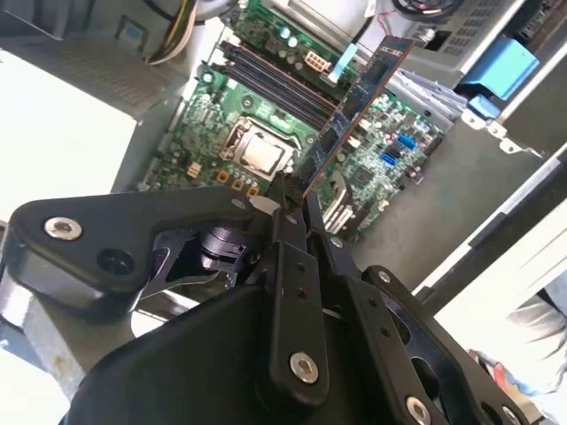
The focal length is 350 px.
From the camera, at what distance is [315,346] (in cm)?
6.9

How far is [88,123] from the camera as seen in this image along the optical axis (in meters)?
0.212

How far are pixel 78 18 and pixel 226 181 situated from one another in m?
0.199

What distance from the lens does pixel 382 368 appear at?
0.070 meters

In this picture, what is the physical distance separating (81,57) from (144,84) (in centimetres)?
4.4

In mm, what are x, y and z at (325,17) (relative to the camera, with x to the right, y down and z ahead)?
(40, -182, 326)

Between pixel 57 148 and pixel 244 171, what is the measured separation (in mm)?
193

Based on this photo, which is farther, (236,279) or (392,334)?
(236,279)

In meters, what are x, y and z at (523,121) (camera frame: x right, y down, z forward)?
(0.158, -0.059, 0.228)

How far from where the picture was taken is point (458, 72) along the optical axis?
21.8 cm

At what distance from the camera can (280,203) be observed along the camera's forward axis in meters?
0.138

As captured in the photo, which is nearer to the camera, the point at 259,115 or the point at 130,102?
the point at 130,102

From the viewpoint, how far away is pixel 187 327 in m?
0.067

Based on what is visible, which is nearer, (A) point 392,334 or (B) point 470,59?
(A) point 392,334

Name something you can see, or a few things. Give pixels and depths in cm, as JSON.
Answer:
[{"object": "green motherboard", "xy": [213, 123], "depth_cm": 35.8}]

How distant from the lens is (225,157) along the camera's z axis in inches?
14.61

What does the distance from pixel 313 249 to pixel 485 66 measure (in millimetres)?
166

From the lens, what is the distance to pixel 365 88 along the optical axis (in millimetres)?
143
